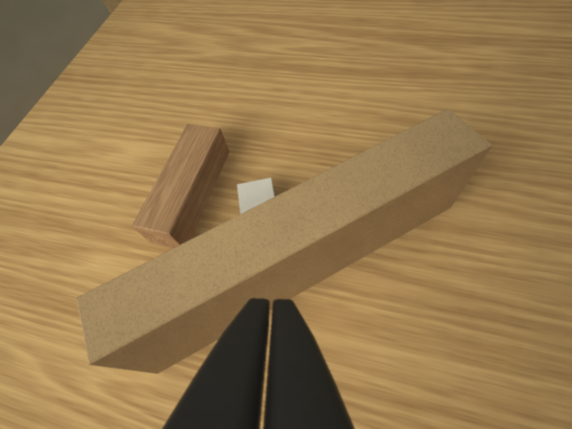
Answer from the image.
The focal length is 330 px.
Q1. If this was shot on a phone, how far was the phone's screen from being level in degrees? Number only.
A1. 30

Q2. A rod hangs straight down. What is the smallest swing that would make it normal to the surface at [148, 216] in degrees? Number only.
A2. 0

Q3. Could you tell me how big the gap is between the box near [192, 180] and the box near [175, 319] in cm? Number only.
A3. 3.9

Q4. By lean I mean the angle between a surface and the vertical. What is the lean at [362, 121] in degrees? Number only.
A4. 90

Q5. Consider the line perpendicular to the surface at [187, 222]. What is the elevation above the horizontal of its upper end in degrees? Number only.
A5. 0

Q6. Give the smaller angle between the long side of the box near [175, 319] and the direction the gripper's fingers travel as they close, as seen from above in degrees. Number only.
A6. 30

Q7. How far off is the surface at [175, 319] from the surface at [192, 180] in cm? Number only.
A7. 12.4

